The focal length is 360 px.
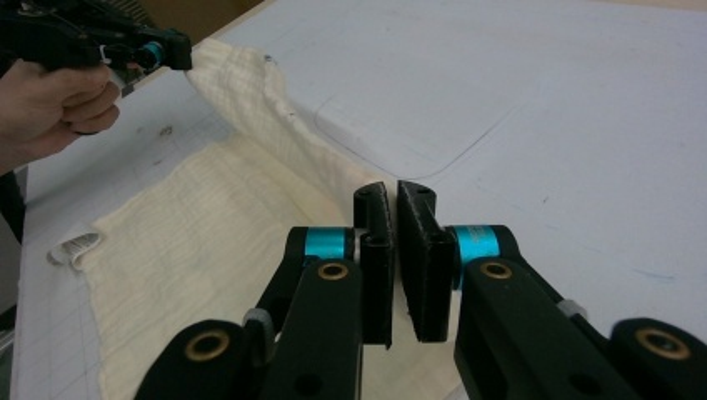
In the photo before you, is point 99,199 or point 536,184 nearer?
point 536,184

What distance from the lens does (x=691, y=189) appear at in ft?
0.568

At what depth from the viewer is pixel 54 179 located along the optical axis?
415mm

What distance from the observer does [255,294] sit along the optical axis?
8.45 inches

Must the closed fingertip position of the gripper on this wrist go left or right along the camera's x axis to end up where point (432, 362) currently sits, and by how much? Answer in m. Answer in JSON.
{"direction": "right", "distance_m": 0.027}

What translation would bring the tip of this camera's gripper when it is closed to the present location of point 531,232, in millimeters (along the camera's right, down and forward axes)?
(83, 8, 73)

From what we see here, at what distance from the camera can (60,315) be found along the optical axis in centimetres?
26.2

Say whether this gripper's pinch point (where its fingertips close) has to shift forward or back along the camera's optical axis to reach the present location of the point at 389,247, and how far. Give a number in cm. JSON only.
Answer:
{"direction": "back", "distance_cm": 3.4}

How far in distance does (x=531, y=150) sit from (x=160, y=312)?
0.830 feet

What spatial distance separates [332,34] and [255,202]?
244 millimetres

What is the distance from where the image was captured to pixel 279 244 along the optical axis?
0.234m

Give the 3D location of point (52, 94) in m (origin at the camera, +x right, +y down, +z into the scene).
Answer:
(-0.233, -0.083, 0.279)

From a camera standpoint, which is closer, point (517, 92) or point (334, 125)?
point (517, 92)

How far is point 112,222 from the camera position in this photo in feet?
1.035

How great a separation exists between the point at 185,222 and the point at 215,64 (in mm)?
123

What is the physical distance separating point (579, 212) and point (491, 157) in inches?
2.38

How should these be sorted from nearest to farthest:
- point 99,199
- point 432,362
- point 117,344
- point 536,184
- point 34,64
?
point 432,362
point 536,184
point 117,344
point 34,64
point 99,199

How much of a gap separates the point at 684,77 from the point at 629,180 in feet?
0.294

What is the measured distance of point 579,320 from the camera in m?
0.062

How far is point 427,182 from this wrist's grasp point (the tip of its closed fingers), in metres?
0.123

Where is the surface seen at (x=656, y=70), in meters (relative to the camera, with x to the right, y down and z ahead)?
(0.191, -0.082, 0.226)

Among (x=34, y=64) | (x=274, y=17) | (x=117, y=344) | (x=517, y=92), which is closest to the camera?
(x=117, y=344)

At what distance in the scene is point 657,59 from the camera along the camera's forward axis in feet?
0.759

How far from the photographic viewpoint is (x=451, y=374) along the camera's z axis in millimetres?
154

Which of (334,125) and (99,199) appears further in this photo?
(99,199)

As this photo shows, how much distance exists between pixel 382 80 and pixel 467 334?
0.275m

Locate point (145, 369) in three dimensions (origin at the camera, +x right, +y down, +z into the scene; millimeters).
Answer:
(-119, 98, 208)
